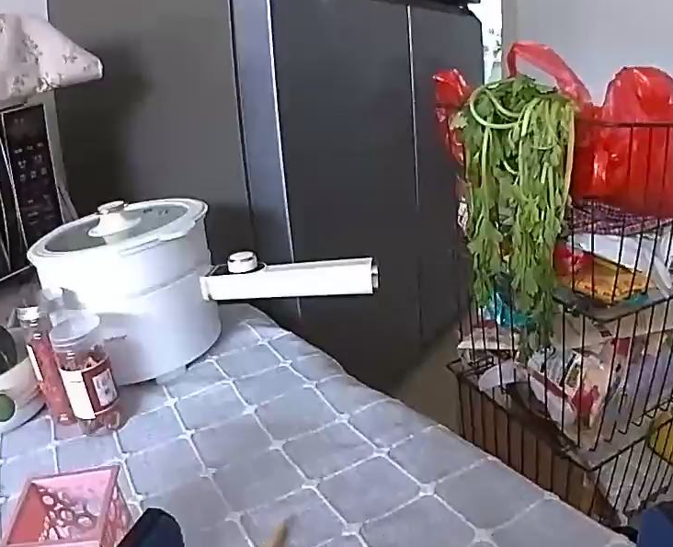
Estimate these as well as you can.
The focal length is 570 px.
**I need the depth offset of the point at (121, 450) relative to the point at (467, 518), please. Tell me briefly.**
14.5 centimeters farther.

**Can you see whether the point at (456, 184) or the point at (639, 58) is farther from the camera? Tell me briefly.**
I think the point at (639, 58).

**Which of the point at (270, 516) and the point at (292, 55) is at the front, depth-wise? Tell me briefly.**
Should be the point at (270, 516).

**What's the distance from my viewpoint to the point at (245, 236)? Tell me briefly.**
The depth is 86.1 centimeters.

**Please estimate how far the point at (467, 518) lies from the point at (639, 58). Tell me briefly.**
My estimate is 263.8 centimeters.

